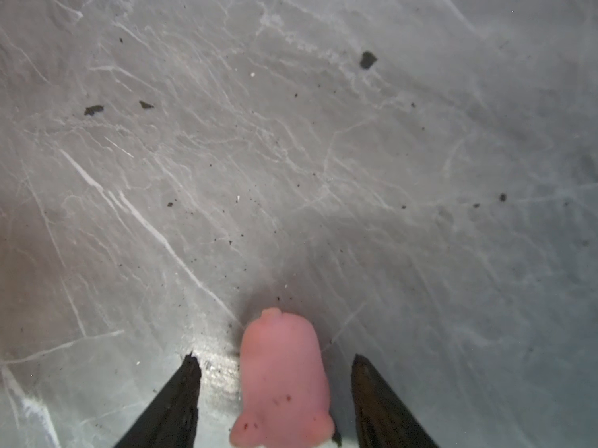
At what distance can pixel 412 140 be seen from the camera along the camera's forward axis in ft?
0.365

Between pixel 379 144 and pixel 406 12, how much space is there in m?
0.053

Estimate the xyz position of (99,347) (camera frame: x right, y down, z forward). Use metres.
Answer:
(-0.094, 0.055, 0.120)

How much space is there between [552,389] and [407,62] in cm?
12.5

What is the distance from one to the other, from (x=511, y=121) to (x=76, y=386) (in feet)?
0.708

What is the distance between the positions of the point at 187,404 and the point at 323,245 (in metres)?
0.070

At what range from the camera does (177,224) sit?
11.8cm

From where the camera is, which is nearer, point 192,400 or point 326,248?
point 192,400

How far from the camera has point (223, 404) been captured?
0.374ft

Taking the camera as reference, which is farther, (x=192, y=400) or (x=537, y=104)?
(x=537, y=104)

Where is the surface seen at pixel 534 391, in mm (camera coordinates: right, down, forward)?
(84, 56, 105)

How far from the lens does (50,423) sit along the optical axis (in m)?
0.121

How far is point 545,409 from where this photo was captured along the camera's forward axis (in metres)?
0.105

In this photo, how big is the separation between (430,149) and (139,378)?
0.156 meters

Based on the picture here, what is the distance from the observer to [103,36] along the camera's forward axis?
0.124 meters

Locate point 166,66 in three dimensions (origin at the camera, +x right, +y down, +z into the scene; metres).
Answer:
(-0.063, -0.071, 0.121)

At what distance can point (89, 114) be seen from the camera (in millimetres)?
123

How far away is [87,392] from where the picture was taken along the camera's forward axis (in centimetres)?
12.0

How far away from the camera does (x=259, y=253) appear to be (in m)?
0.115

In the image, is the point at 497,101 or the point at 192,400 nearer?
the point at 192,400

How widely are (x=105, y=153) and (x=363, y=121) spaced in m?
0.121
